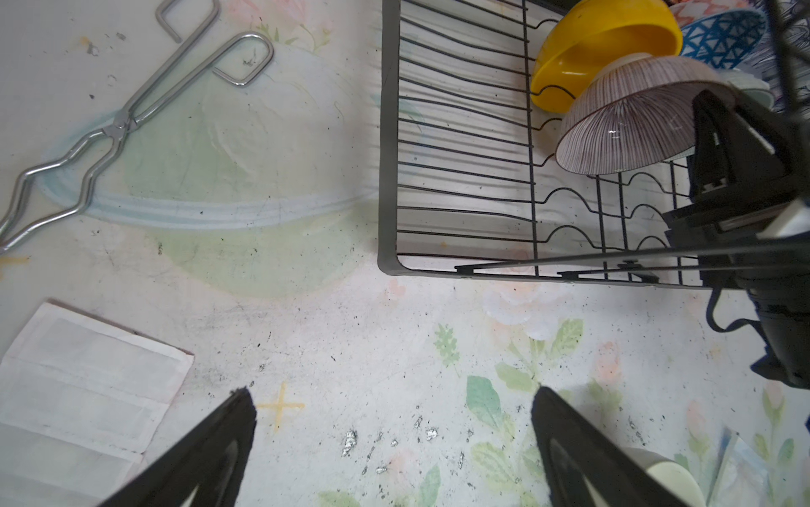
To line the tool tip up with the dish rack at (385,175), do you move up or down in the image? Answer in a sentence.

Go up to aim at the dish rack at (385,175).

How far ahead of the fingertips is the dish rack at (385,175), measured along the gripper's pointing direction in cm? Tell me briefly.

The dish rack at (385,175): 18.2cm.

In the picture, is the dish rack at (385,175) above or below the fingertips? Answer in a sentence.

The dish rack at (385,175) appears above the fingertips in the picture.

